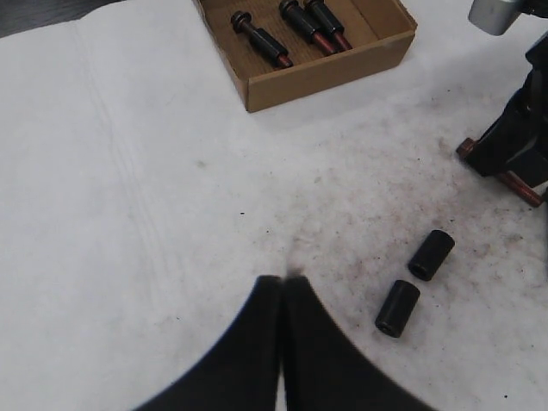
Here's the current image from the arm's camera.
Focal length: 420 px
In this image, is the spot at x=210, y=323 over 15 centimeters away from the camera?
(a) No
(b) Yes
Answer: b
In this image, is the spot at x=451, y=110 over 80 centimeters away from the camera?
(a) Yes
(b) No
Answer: b
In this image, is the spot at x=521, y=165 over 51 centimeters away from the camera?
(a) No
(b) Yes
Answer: a
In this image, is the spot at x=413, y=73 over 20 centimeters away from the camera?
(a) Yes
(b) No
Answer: a
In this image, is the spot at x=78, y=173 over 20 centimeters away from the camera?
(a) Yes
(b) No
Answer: a
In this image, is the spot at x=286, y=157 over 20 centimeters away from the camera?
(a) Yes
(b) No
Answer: a
